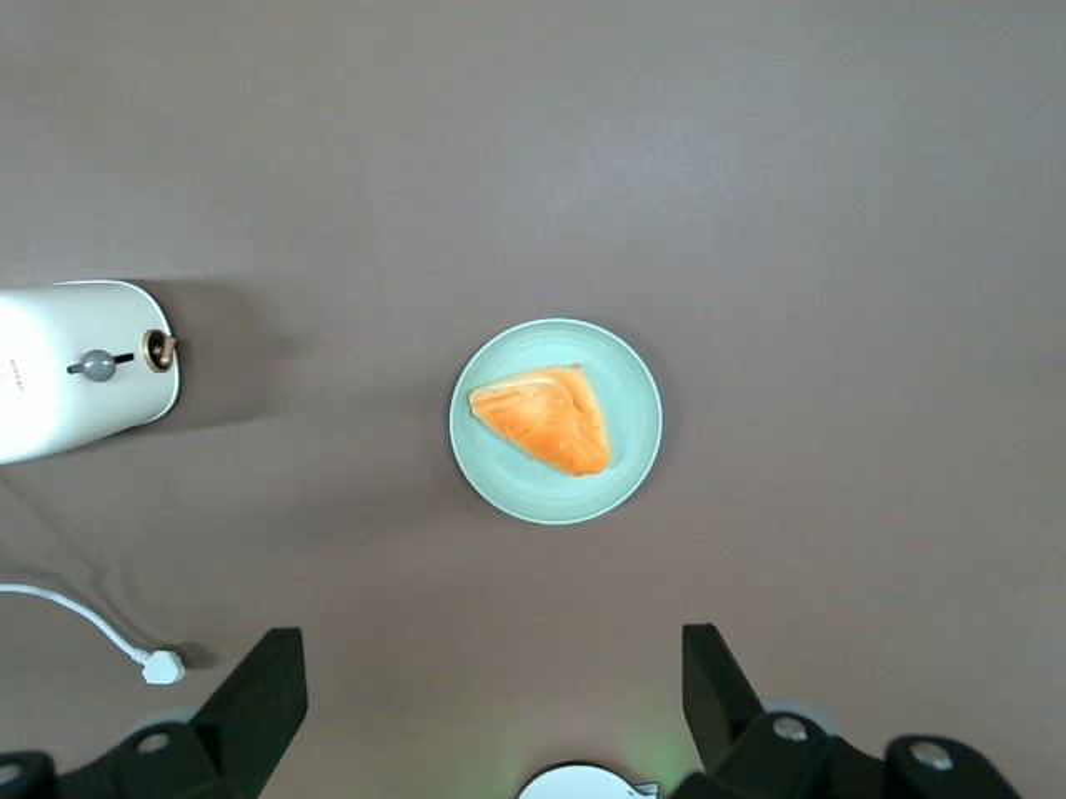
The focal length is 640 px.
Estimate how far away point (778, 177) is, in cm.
58.0
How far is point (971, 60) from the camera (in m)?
0.560
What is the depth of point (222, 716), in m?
0.105
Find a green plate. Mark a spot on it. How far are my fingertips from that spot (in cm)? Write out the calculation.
Where the fingertips would meet: at (500, 621), depth ≈ 15.5 cm
Green plate: at (523, 486), depth ≈ 62.9 cm
Ahead = object depth − fingertip depth = 62.9 − 15.5 = 47.4 cm
Right of the fingertips ≈ -0.7 cm
Down from the fingertips ≈ 3.1 cm
Distance = √(ahead² + right² + down²) = √(47.4² + (-0.7)² + 3.1²) = 47.5 cm
